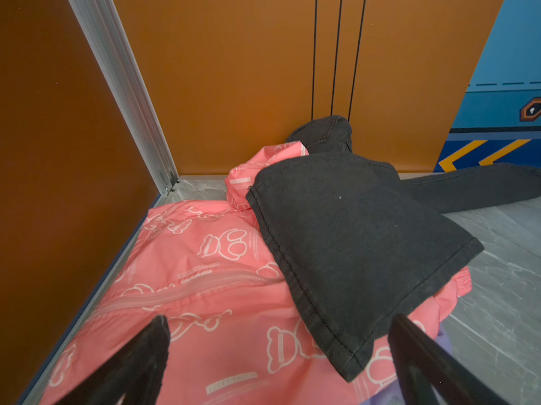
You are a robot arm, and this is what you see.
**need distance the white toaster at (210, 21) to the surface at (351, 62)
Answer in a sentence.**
I don't see any white toaster in this image.

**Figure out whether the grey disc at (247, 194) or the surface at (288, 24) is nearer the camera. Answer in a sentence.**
I can't find the grey disc in this picture.

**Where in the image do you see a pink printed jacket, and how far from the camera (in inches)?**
(192, 281), 10.1 in

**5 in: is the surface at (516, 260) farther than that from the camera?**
Yep.

